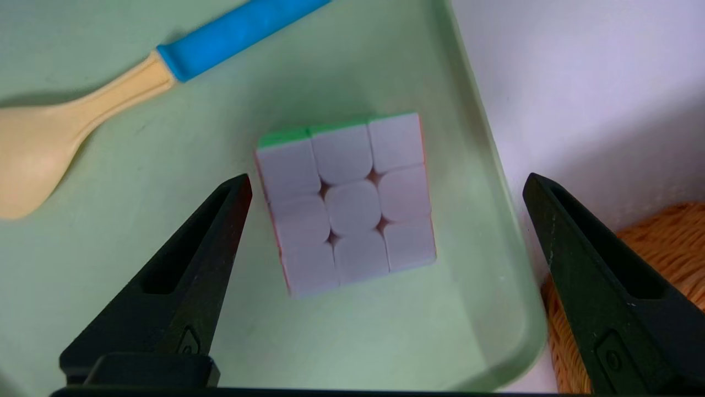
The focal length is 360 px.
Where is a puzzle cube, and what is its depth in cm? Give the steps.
Location: (347, 209)
Endpoints: (271, 218), (427, 184)
Size in the image = sqrt((427 - 271)^2 + (218 - 184)^2) = 160 px
True size ≈ 5.4 cm
Distance = focal length * true size / size in the image = 360 * 5.4 / 160 = 12.2 cm
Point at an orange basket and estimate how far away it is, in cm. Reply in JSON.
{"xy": [661, 242], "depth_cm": 20.4}
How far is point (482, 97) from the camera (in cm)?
18.8
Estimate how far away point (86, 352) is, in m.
0.064
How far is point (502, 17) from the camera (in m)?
0.180
